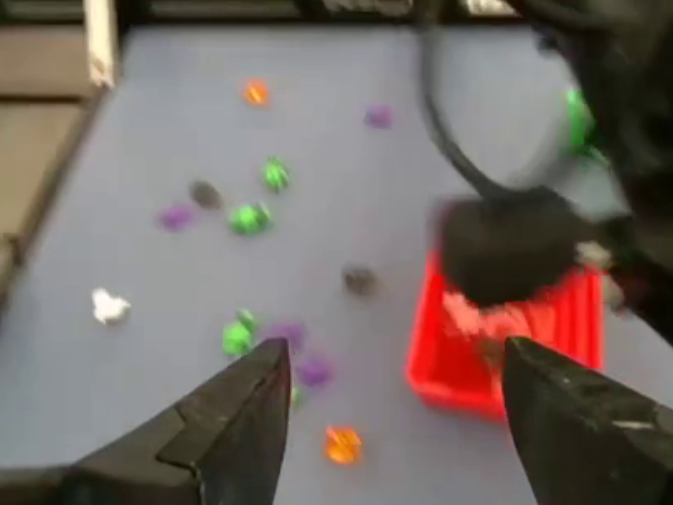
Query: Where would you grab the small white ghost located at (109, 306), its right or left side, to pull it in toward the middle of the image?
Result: right
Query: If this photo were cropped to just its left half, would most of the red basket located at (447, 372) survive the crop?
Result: no
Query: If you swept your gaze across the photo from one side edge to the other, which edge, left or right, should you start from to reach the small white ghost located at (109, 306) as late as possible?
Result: right
